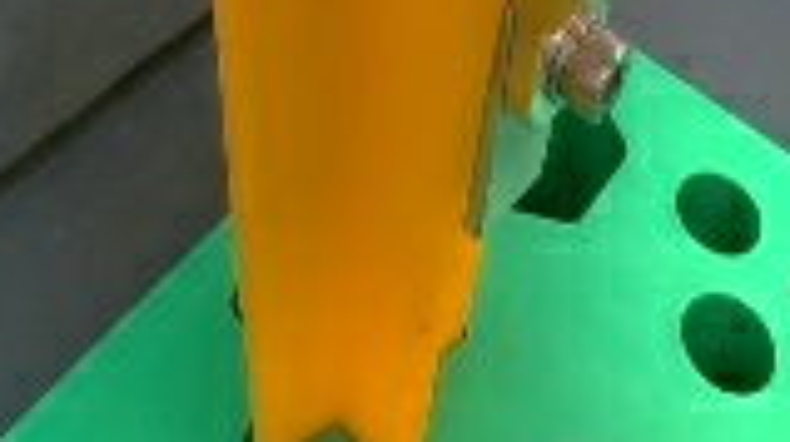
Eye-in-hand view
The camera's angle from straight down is 43 degrees.
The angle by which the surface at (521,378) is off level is 2 degrees.
